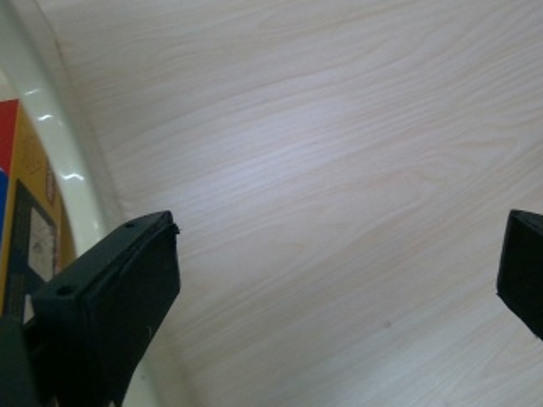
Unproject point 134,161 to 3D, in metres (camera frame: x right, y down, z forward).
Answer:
(-0.097, -0.030, 0.272)

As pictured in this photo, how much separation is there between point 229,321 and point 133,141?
0.148 m

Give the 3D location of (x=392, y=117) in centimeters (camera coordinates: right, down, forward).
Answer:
(10.8, -7.6, 31.8)

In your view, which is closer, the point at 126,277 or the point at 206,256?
the point at 126,277

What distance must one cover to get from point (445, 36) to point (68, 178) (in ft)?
1.154

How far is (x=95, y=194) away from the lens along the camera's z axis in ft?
0.445

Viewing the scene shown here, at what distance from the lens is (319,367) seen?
10.80 inches

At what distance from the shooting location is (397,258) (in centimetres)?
29.8

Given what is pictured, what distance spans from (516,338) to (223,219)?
27.6 cm

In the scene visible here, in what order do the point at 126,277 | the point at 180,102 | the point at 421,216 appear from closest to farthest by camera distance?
the point at 126,277 → the point at 180,102 → the point at 421,216

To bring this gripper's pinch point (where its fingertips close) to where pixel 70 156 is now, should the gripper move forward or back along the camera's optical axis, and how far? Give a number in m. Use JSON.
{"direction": "forward", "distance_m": 0.023}

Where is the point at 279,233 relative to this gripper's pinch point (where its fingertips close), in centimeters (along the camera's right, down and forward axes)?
(-1.3, 1.6, 17.3)

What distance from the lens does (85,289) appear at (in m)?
0.065

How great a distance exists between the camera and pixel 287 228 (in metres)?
0.286

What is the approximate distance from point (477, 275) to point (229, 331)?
0.217m

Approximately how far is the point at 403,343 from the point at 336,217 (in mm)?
115

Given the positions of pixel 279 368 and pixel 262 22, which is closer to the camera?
pixel 279 368

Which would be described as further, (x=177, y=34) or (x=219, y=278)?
(x=177, y=34)

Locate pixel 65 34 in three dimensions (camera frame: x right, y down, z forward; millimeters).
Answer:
(-148, -122, 276)

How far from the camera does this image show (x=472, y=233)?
314mm

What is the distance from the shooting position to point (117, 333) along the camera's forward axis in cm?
7.1

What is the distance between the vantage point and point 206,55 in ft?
0.968

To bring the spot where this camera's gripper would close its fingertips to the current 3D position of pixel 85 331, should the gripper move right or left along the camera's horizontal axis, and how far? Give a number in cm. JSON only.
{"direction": "left", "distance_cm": 5.0}

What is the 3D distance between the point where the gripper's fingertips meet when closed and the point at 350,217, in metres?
0.191

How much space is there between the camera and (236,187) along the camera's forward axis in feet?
0.931

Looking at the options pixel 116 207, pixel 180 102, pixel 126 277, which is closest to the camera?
pixel 126 277

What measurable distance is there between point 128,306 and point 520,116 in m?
0.398
